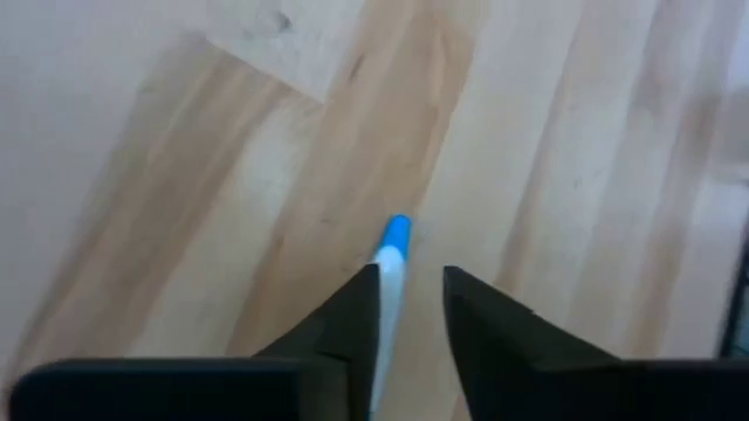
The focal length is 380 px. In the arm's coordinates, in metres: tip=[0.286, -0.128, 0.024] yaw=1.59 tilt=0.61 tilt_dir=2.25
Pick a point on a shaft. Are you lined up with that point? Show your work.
Shaft: at (389, 281)
Spot straight below the gripper: (387, 273)
Error right in the image ≈ 0.002 m
Error up in the image ≈ -0.003 m
Image right, in the arm's axes = (cos(yaw), sin(yaw)) = (cos(1.59), sin(1.59)) = (-0.019, 1.000)
Image up, in the arm's axes = (-sin(yaw), cos(yaw)) = (-1.000, -0.019)
Move = error right · image right + error up · image up = 0.002 · (-0.019, 1.000) + (-0.003) · (-1.000, -0.019) = (0.003, 0.002) m
Target = tip + move = (0.286, -0.128) + (0.003, 0.002) = (0.289, -0.126) m
Distance to move = √(0.003² + 0.002²) = 0.004 m
Lined up (within 0.02 m)? 0.004 < 0.02, so yes
